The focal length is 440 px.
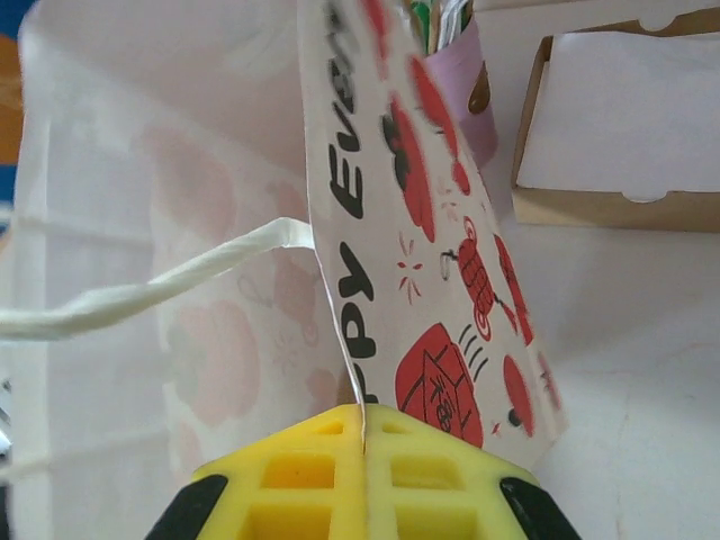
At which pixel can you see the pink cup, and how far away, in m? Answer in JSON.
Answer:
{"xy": [478, 101], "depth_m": 0.433}

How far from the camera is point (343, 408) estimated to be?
8.7 centimetres

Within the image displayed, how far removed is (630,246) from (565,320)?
0.09 meters

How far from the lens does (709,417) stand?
0.30 metres

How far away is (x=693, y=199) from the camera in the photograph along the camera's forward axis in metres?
0.34

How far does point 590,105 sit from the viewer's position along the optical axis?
436 millimetres

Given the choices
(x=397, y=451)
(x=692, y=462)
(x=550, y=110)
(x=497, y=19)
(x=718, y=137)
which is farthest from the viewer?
(x=497, y=19)

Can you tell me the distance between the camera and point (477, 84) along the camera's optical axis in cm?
42.2

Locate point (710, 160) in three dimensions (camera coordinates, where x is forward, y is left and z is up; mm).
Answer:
(362, -292, 91)

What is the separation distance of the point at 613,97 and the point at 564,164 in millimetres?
90

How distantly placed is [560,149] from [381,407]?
1.357ft

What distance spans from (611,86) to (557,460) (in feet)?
1.17

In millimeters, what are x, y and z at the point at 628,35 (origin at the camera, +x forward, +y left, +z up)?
(440, -272, 236)

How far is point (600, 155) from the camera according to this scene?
0.41m

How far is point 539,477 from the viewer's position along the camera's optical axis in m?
0.32

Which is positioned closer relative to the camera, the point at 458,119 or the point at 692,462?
the point at 692,462

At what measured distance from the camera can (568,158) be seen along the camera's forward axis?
0.42 m

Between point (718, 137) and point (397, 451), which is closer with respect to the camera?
point (397, 451)
